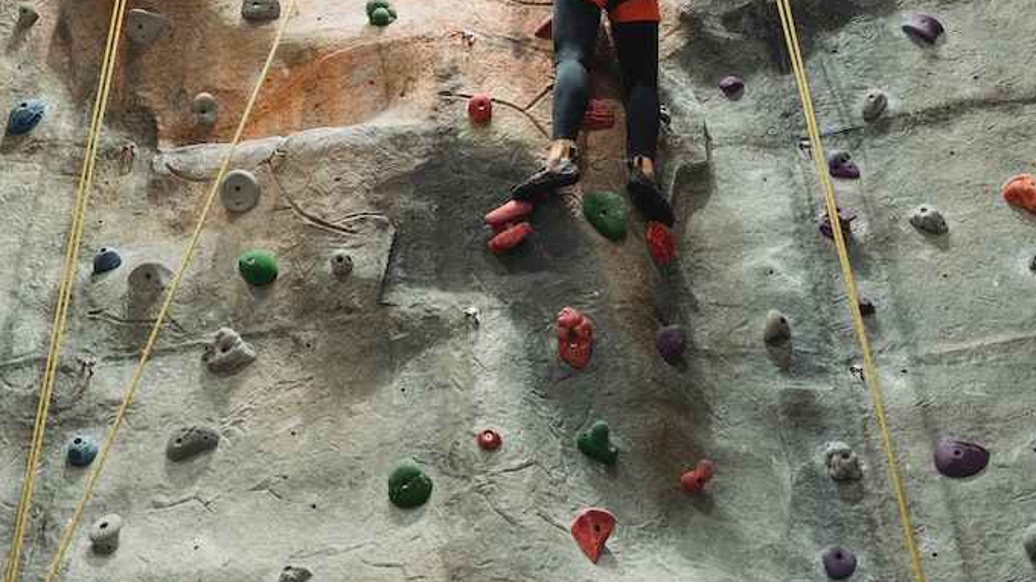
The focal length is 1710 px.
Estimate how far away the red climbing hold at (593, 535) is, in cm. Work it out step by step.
Edge pixels: (609, 511), (587, 558)
Physical span ≈ 10.7 cm
Span in the image = √((609 − 587)² + (558 − 511)²) = 52 px
Distance = focal length × physical span / span in the image = 1710 × 10.7 / 52 = 351.9 cm
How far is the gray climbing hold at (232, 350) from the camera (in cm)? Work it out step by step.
Edge pixels: (209, 371), (243, 338)
Physical span ≈ 11.4 cm
Span in the image = √((243 − 209)² + (371 − 338)²) = 47 px
Distance = focal length × physical span / span in the image = 1710 × 11.4 / 47 = 414.8 cm
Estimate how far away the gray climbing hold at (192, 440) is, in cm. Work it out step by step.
Edge pixels: (165, 454), (218, 431)
Physical span ≈ 13.2 cm
Span in the image = √((218 − 165)² + (454 − 431)²) = 58 px
Distance = focal length × physical span / span in the image = 1710 × 13.2 / 58 = 389.2 cm
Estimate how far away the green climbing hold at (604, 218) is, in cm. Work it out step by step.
Edge pixels: (606, 190), (606, 239)
Physical span ≈ 11.6 cm
Span in the image = 239 − 190 = 49 px
Distance = focal length × physical span / span in the image = 1710 × 11.6 / 49 = 404.8 cm
